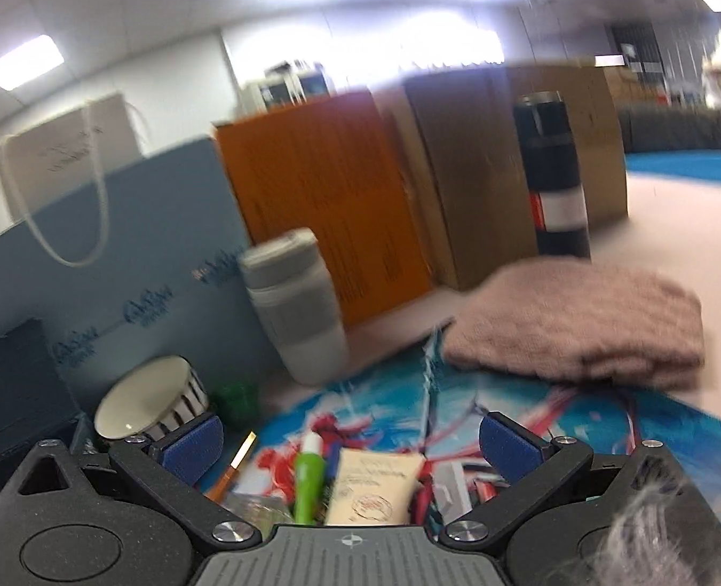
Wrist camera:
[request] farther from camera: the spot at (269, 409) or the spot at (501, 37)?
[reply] the spot at (501, 37)
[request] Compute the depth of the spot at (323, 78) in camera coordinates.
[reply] 3531 millimetres
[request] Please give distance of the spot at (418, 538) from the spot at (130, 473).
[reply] 59 millimetres
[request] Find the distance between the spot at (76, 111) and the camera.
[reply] 300 millimetres
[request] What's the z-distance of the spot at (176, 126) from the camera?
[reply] 3294 millimetres
